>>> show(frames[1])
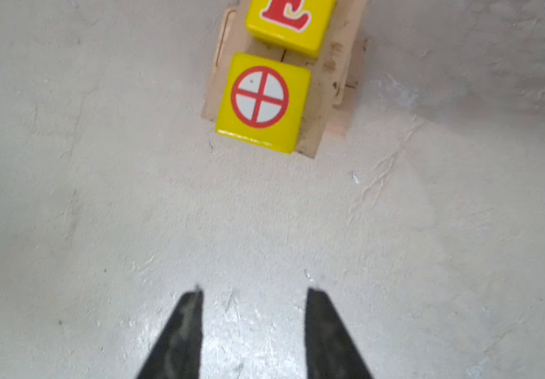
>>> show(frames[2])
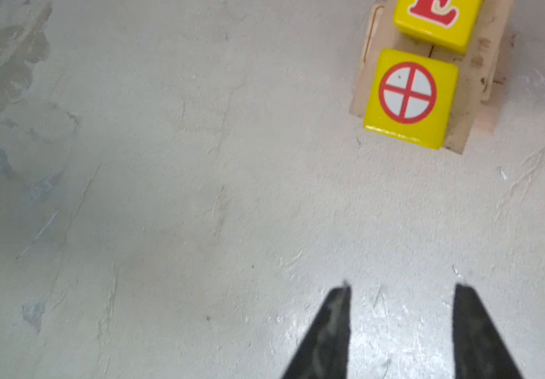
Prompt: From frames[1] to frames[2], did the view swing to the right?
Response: No.

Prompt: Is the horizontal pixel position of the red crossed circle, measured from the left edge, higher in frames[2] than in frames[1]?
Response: Yes.

